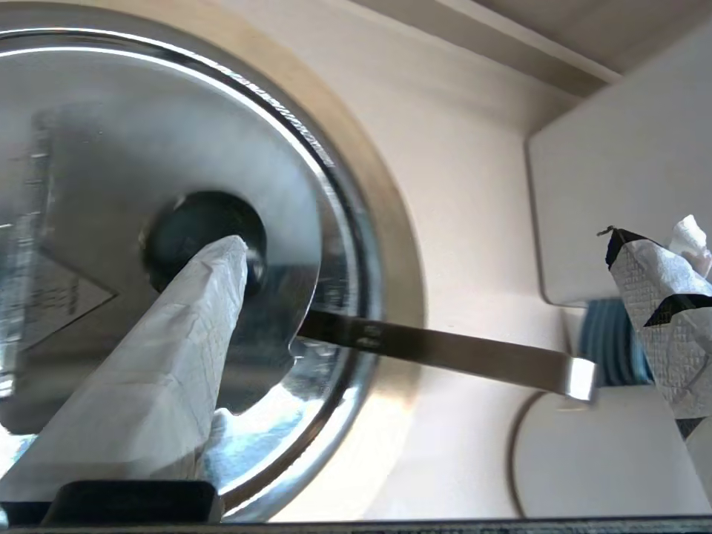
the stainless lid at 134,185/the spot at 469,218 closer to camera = stainless lid at 134,185
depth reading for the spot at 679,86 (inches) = 10.4
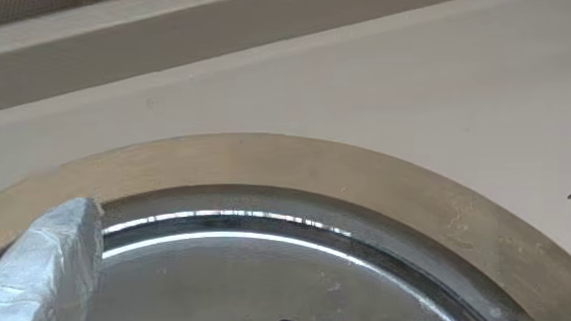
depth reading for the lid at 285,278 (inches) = 8.2
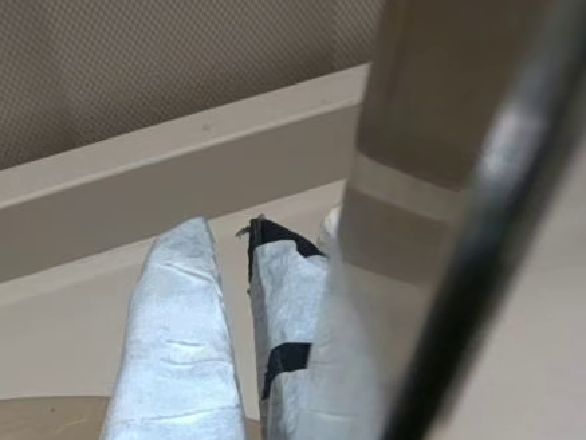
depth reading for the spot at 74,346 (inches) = 8.9
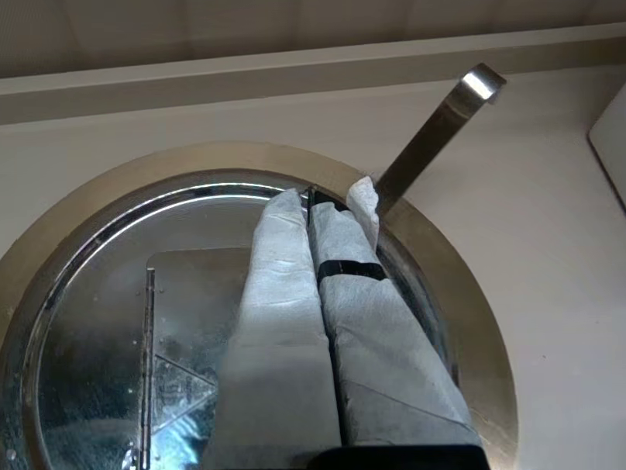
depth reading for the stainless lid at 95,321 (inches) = 10.5
